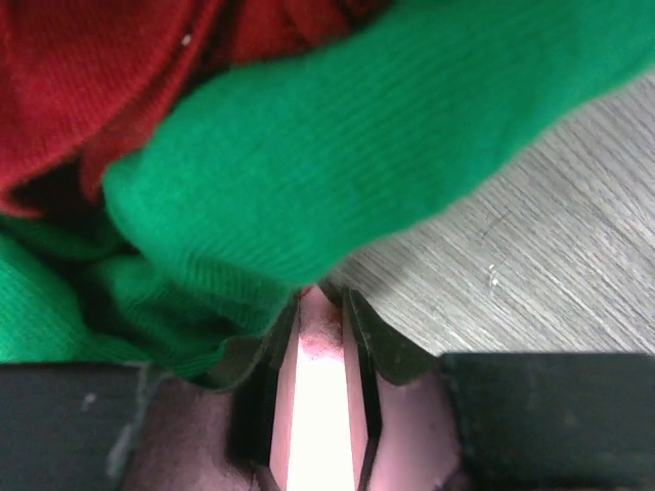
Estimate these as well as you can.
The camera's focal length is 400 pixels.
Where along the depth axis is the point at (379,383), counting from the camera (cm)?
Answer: approximately 6.4 centimeters
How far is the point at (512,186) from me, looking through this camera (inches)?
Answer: approximately 5.3 inches
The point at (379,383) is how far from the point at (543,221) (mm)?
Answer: approximately 104 millimeters
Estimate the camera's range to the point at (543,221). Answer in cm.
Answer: approximately 13.8 centimeters
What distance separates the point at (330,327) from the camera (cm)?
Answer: approximately 15.8 centimeters
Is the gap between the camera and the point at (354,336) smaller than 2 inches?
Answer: no
